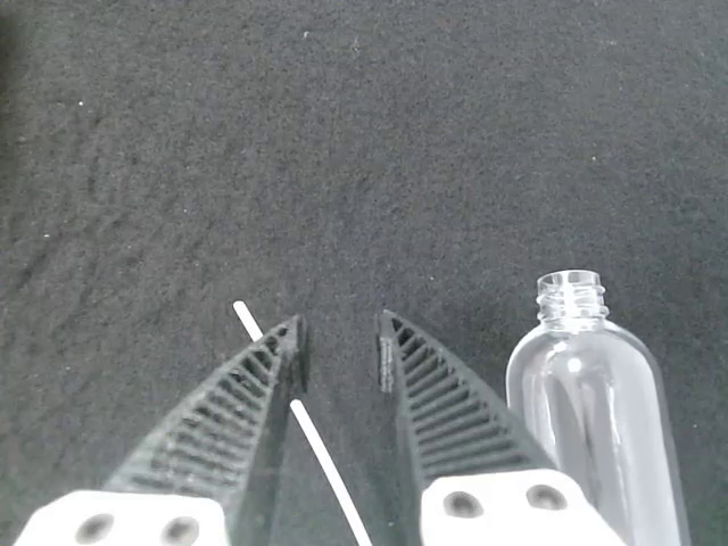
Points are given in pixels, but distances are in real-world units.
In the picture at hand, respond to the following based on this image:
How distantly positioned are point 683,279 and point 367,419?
12.1cm

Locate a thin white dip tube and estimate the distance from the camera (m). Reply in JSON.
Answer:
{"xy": [313, 438], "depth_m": 0.163}

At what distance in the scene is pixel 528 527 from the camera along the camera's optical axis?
0.06 meters

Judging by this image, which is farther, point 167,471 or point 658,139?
point 658,139

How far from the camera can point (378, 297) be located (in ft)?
0.58

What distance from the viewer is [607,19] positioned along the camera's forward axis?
0.706ft

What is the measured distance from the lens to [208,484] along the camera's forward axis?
0.262 feet

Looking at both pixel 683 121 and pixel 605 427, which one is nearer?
pixel 605 427

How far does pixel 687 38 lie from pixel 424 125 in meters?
0.12

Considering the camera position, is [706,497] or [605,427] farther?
[706,497]

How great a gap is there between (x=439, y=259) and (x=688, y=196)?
0.320 feet

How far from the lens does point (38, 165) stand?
0.621ft

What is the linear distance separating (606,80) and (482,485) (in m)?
0.19

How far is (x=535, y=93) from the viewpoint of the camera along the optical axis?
8.03 inches

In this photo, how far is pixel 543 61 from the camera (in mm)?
208

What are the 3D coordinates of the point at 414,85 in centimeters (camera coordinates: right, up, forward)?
(2.3, 7.2, 20.4)

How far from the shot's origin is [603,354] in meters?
0.13

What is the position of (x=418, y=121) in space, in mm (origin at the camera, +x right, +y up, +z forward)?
(24, 57, 199)
